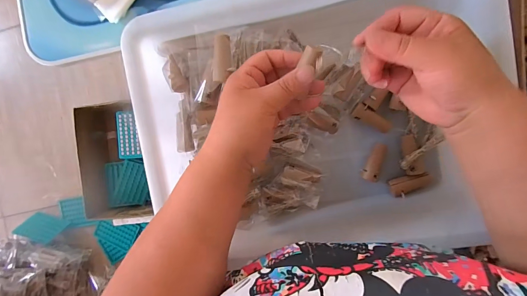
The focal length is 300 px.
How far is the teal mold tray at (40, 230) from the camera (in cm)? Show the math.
Edges: (12, 234), (69, 223)
Physical span ≈ 18.1 cm
Apparent span = sqrt((69 - 12)^2 + (234 - 223)^2) = 58 px
Distance from the camera = focal length * physical span / apparent span = 300 * 18.1 / 58 = 93.6 cm
